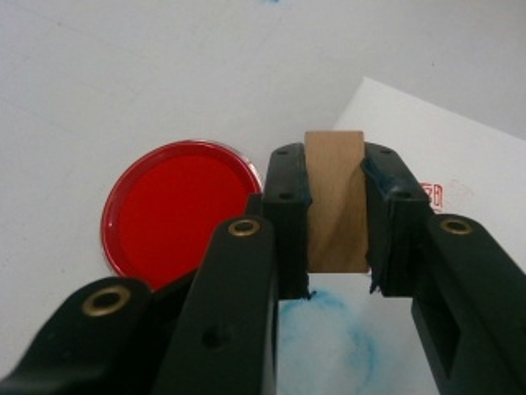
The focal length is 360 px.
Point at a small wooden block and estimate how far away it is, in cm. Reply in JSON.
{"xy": [334, 148], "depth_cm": 10.1}
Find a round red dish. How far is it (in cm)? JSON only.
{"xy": [183, 190], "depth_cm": 16.9}
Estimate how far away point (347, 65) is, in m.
0.206
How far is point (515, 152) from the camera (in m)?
0.182
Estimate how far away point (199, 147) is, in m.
0.176
